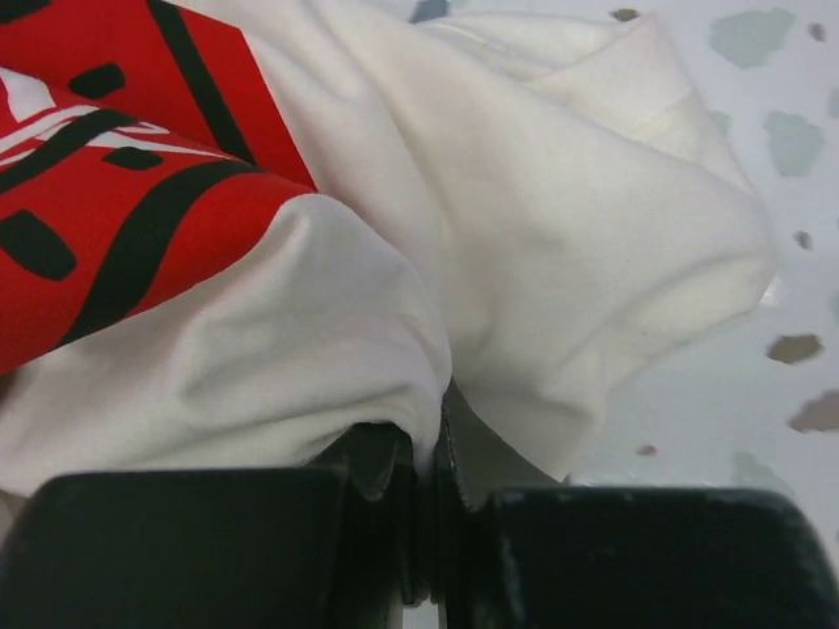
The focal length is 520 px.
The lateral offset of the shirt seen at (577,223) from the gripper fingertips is 4.0 centimetres to the right.
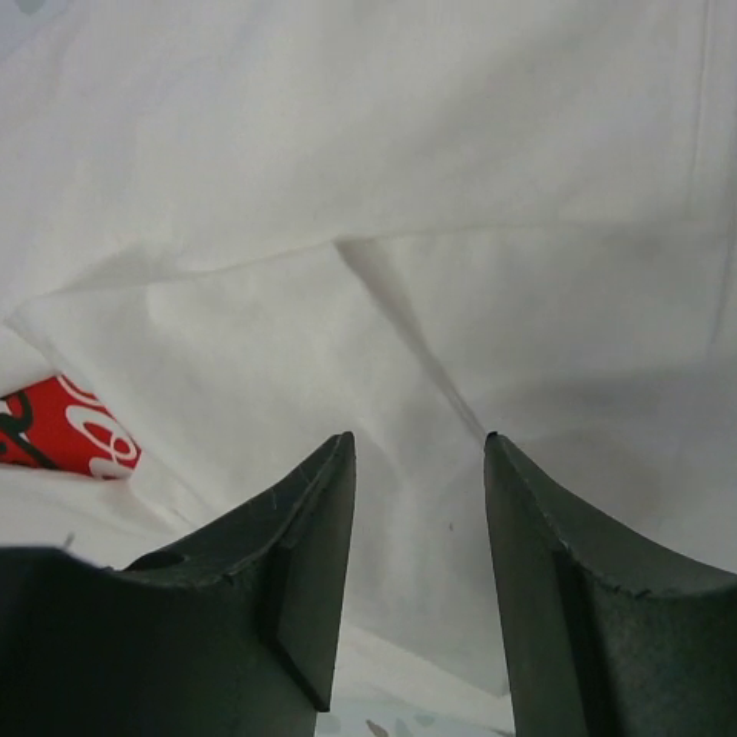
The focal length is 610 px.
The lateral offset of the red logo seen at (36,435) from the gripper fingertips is 17.6 centimetres to the left.
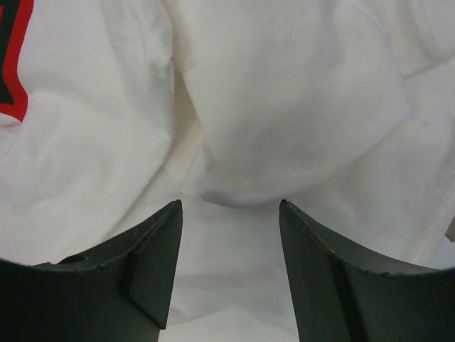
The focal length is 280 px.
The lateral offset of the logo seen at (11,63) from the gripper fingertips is 15.7 centimetres to the left.
